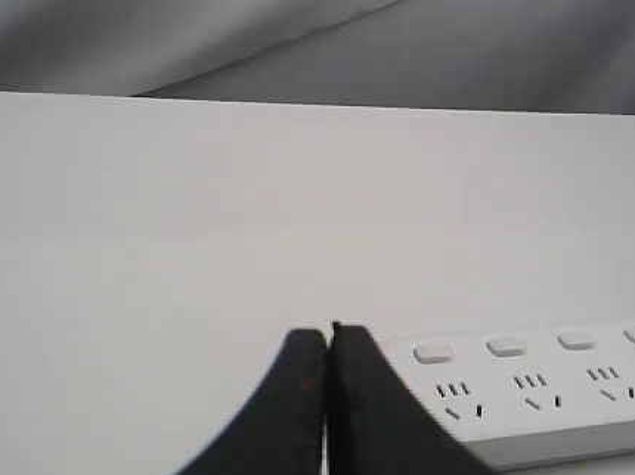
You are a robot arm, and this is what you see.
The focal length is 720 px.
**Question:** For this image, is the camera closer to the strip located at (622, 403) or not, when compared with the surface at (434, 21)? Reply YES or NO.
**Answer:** YES

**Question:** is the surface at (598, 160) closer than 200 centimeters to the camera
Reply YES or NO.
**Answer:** YES

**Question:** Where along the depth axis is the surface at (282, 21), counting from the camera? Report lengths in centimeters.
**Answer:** 102.0 centimeters

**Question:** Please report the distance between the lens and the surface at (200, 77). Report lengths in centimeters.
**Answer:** 104.6 centimeters

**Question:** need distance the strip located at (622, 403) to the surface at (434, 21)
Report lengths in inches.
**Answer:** 32.2 inches

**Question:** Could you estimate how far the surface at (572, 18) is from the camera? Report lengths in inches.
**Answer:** 42.8 inches

